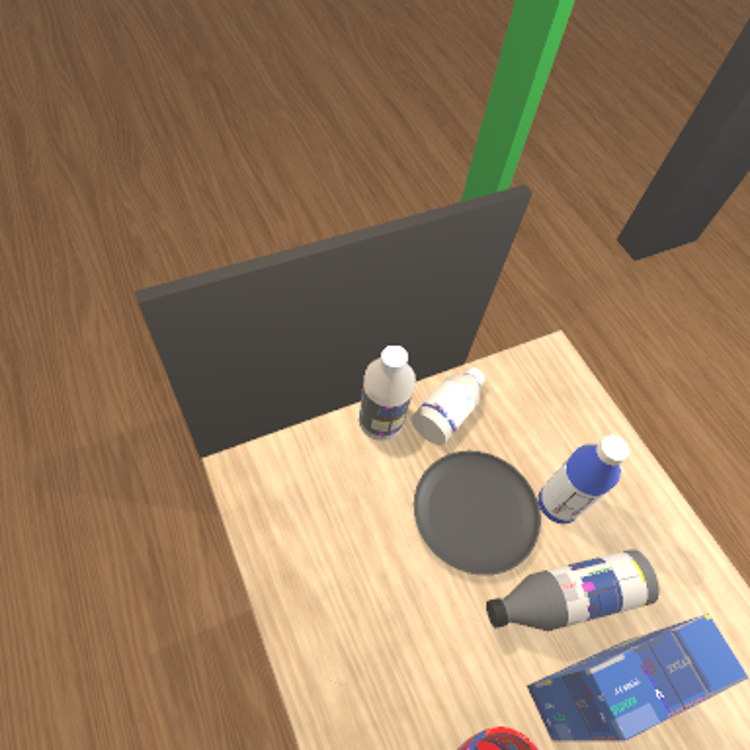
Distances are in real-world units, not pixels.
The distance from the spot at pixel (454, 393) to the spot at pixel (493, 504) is 152 millimetres.
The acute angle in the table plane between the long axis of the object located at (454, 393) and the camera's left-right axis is 51°.
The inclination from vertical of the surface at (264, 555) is 90°.
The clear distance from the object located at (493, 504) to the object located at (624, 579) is 19 millimetres.
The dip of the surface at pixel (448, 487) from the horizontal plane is 1°.
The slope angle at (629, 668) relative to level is 0°.
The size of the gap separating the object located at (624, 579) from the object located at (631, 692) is 28 millimetres.
